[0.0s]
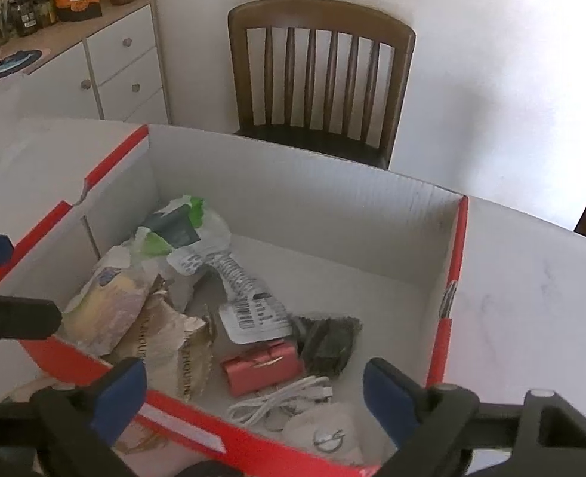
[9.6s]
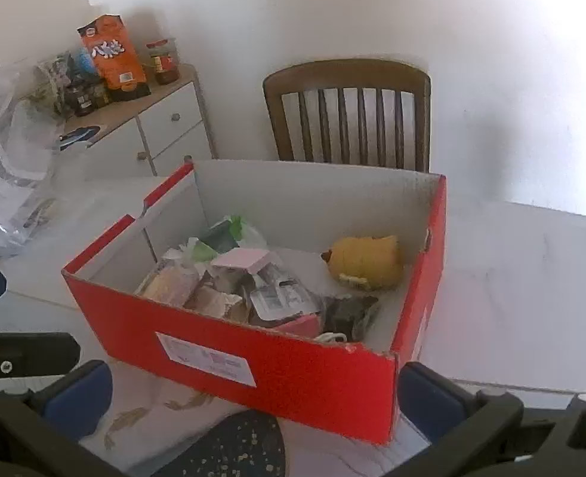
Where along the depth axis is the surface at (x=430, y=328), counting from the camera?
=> 385 mm
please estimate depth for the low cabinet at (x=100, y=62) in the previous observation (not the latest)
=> 941 mm
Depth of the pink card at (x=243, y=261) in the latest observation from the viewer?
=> 415 mm
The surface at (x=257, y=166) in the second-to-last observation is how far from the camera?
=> 370 mm
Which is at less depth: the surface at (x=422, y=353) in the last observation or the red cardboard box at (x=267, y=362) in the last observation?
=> the red cardboard box at (x=267, y=362) in the last observation
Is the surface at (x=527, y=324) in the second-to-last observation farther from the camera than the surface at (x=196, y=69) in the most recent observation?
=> no
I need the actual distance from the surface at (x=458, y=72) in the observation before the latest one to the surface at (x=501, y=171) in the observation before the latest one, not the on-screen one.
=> 316 mm
